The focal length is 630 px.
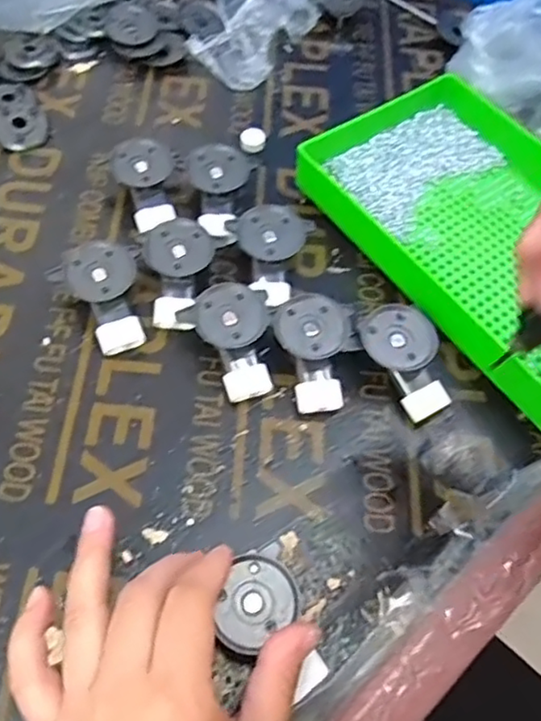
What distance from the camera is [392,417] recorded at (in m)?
0.373

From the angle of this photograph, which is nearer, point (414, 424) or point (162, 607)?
point (162, 607)

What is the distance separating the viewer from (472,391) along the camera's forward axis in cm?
38.9

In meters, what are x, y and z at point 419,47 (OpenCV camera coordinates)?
(0.129, -0.273, 0.550)

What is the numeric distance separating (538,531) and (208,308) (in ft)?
0.714

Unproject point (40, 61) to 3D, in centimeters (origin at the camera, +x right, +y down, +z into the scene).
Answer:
(-18.6, -24.2, 49.9)

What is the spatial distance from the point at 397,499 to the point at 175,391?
5.55 inches

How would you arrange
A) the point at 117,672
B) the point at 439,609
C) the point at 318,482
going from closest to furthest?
the point at 117,672, the point at 439,609, the point at 318,482

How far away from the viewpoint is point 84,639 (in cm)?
25.4

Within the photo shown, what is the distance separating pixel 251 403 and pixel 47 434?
0.118 metres

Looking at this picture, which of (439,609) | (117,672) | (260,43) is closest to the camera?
(117,672)

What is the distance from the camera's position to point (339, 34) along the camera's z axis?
554mm

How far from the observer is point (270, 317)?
1.219 ft

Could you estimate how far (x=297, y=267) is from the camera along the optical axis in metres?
0.426

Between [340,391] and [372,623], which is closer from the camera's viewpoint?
[372,623]

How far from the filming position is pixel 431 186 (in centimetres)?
44.8

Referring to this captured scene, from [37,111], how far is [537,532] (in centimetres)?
44.0

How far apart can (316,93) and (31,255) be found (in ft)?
0.864

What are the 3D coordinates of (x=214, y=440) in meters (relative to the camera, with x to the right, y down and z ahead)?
(-0.032, 0.045, 0.357)

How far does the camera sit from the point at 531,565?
33.3cm

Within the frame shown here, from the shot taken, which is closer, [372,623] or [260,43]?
[372,623]

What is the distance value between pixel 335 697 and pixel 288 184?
329 mm

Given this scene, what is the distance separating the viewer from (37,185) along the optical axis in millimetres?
443
